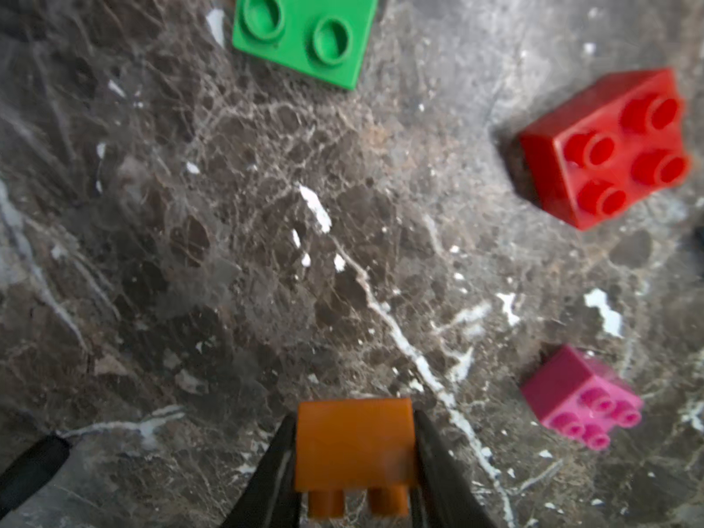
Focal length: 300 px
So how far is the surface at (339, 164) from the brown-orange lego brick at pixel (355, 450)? It's about 8.1 cm.
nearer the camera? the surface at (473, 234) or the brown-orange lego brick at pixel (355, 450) The brown-orange lego brick at pixel (355, 450) is in front.
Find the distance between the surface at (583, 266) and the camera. Close to 12.4 cm.
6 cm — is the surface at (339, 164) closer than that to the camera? No
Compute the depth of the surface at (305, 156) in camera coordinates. About 10.1 cm.
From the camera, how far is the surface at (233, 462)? It's 17.1 cm away.
